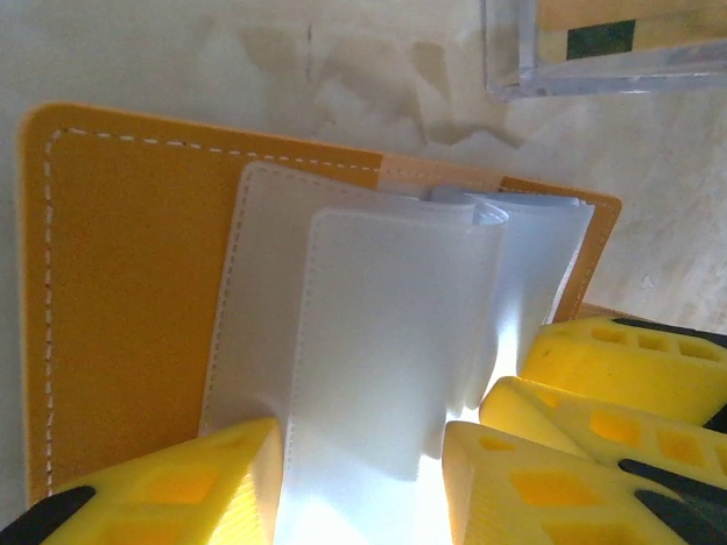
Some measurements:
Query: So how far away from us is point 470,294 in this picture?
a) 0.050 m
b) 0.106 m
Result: b) 0.106 m
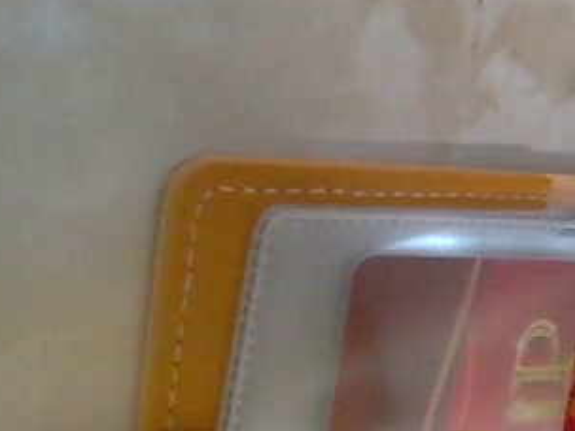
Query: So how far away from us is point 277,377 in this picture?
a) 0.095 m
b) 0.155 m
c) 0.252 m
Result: a) 0.095 m
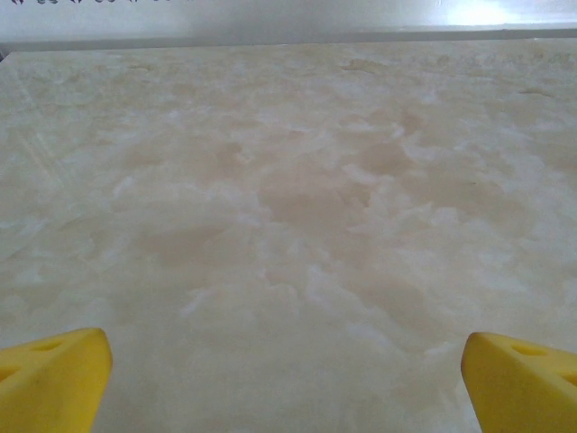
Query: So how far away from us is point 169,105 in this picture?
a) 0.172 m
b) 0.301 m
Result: b) 0.301 m
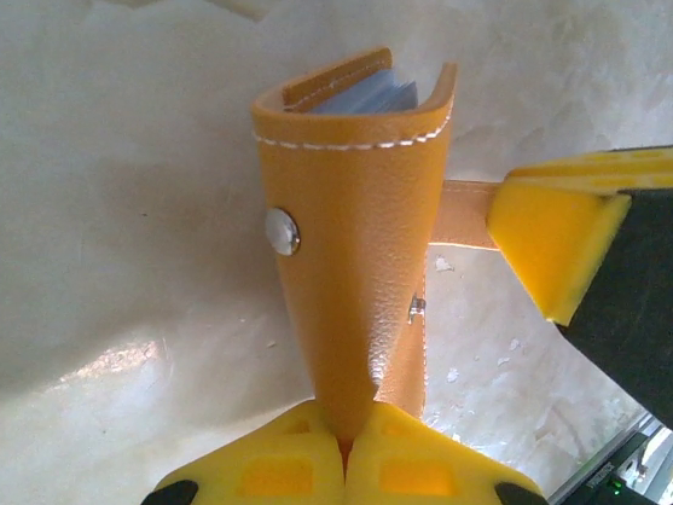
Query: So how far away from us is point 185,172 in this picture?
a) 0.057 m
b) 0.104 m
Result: b) 0.104 m
